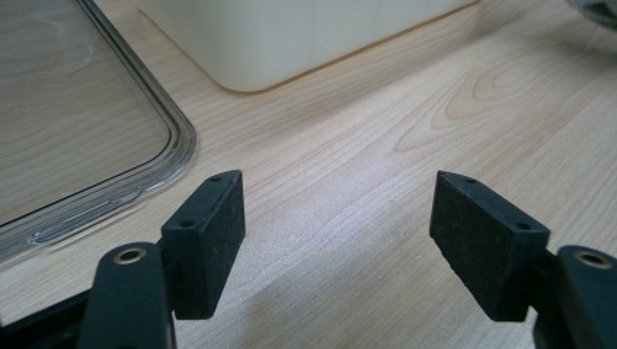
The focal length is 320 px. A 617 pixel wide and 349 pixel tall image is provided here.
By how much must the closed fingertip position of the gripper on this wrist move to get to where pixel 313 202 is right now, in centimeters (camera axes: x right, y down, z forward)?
(-0.7, 0.5, 3.0)

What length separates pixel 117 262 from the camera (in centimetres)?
6.3

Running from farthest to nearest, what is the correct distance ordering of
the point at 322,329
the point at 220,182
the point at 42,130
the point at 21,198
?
the point at 42,130 → the point at 21,198 → the point at 322,329 → the point at 220,182

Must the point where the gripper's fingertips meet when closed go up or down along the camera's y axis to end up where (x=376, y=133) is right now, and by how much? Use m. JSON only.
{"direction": "up", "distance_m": 0.031}

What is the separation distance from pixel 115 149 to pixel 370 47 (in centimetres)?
18.2

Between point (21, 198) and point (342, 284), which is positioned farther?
point (21, 198)

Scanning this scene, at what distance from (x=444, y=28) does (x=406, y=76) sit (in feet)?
0.283

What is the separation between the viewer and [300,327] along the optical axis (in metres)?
0.110

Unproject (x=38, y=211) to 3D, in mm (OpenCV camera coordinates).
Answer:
(-115, 16, 133)

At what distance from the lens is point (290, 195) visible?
0.146 metres

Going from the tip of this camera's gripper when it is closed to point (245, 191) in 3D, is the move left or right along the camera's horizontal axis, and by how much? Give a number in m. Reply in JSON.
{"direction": "left", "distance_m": 0.039}

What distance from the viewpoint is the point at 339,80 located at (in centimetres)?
20.7

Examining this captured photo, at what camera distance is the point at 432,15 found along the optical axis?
25.5 cm

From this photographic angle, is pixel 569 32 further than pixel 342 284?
Yes

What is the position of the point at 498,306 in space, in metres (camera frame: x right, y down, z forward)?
(0.043, 0.030, 0.071)

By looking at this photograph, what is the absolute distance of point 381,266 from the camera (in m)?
0.125

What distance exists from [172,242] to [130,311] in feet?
0.058

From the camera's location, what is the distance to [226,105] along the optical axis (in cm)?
18.7

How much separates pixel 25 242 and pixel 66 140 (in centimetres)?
6.2

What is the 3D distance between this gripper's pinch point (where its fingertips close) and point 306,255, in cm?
3.0

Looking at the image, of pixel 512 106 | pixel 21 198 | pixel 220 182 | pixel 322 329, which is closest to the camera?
pixel 220 182

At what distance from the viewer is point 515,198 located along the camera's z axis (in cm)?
14.8

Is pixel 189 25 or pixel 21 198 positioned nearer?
pixel 21 198

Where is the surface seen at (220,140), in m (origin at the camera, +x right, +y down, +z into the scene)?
(-0.047, -0.018, 0.168)

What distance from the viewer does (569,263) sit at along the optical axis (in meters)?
0.061

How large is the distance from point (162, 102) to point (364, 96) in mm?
119

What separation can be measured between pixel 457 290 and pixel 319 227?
5.8 cm
